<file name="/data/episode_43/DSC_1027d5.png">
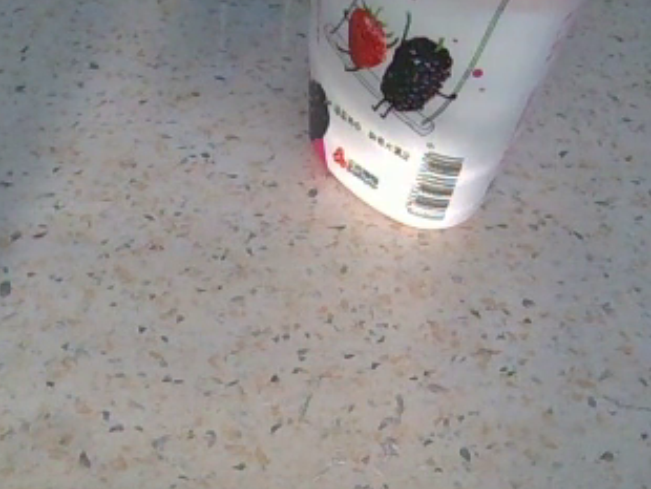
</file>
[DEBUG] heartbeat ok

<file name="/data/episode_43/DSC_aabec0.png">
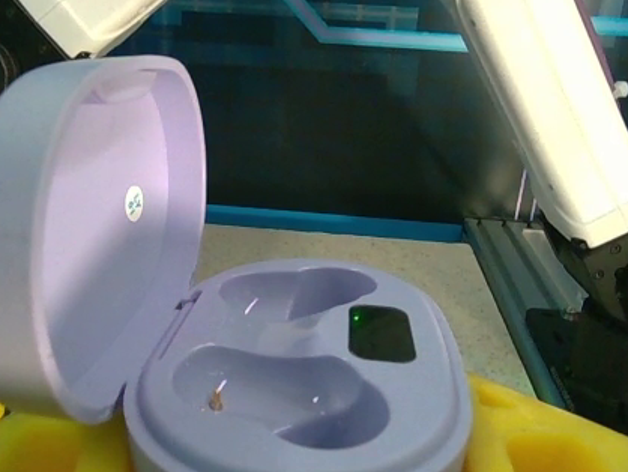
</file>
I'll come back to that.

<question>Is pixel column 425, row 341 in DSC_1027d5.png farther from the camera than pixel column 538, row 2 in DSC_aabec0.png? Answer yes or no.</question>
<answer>No.</answer>
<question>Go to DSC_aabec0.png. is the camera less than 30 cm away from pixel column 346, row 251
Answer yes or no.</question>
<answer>No.</answer>
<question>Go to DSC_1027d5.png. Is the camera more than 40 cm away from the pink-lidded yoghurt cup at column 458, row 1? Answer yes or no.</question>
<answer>No.</answer>
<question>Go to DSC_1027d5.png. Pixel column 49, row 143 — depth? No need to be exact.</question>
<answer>26 cm.</answer>
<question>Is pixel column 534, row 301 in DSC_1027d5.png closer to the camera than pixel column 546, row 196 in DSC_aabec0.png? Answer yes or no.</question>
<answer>Yes.</answer>
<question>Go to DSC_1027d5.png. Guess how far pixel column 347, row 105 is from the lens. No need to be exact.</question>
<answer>23 cm.</answer>
